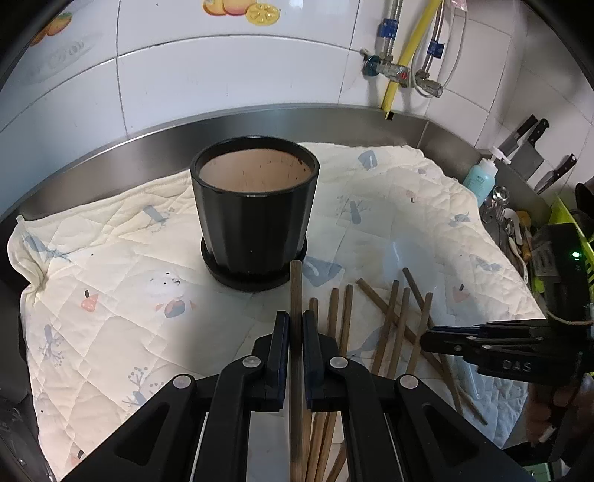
From where this photo was taken, how far away is the blue soap bottle at column 478, row 178? Answer: roughly 362 mm
need distance the blue soap bottle at column 478, row 178 to the cream quilted cloth at column 111, row 296 Answer: roughly 656 mm
In terms of distance from the camera, does the brown chopstick at column 295, row 292 exceed the cream quilted cloth at column 111, row 296? Answer: no
Which of the black pot at column 254, row 207 or the spot at column 129, row 232 is the shorter distance from the camera? Answer: the black pot at column 254, row 207
Report the point-to-point distance between the black pot at column 254, row 207 and the brown chopstick at column 295, row 292. Answer: roughly 61 mm
